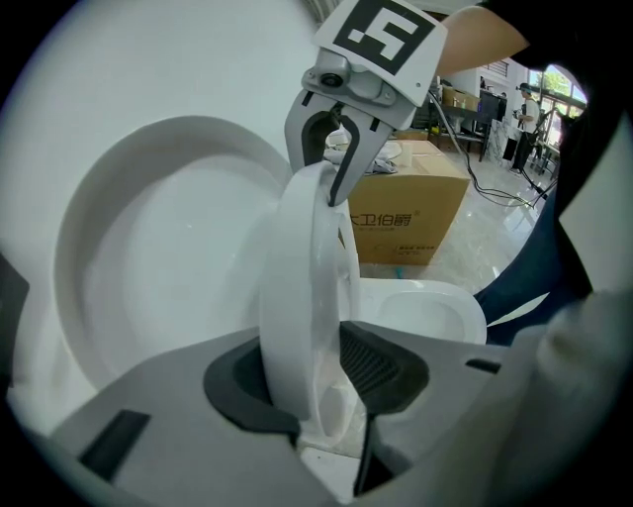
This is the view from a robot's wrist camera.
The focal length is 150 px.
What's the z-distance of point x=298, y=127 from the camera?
~12.1 cm

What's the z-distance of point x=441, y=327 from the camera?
~47.7 cm

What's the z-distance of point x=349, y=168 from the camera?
~13.3 cm

